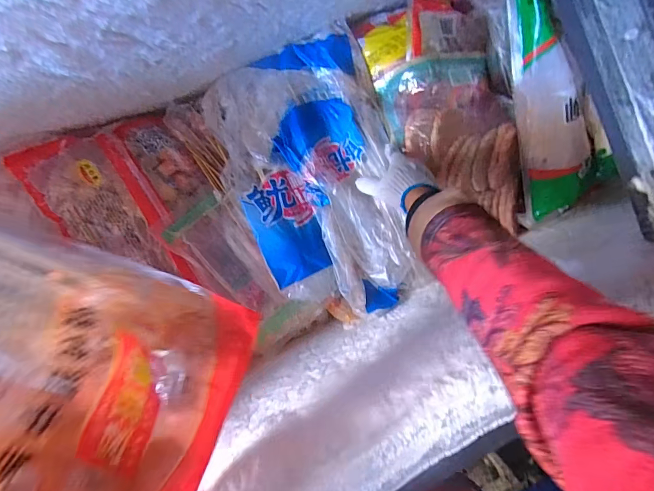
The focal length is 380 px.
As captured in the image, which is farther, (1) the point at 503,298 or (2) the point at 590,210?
(2) the point at 590,210

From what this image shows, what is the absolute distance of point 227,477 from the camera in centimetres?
36.2

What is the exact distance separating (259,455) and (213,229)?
365mm

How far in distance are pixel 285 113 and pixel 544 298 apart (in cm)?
48.2

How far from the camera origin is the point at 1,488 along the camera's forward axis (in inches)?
8.93

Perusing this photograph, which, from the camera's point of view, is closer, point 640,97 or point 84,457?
point 84,457

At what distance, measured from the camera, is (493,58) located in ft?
1.93

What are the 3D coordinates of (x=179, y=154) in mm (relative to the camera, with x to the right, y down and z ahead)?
(-236, -145, 609)

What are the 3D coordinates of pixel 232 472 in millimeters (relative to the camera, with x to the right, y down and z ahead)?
(-91, 217, 363)

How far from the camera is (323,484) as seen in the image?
0.34 meters

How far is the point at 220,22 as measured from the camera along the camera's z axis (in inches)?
19.05

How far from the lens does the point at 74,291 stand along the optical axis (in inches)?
12.27

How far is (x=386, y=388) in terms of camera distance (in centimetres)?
38.6

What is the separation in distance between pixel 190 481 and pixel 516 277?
0.32 m

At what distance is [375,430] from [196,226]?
412mm

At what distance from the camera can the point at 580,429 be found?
190mm

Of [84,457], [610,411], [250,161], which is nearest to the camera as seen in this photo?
[610,411]

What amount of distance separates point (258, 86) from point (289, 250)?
27.6 centimetres

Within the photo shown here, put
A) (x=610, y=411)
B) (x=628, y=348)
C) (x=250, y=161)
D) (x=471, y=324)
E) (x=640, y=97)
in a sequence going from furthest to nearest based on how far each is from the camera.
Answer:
(x=250, y=161)
(x=640, y=97)
(x=471, y=324)
(x=628, y=348)
(x=610, y=411)

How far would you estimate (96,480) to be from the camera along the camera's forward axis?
273mm

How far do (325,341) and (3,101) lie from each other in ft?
1.70

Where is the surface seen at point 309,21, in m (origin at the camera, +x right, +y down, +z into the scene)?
(-0.028, -0.346, 0.589)

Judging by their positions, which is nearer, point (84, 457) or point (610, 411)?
point (610, 411)
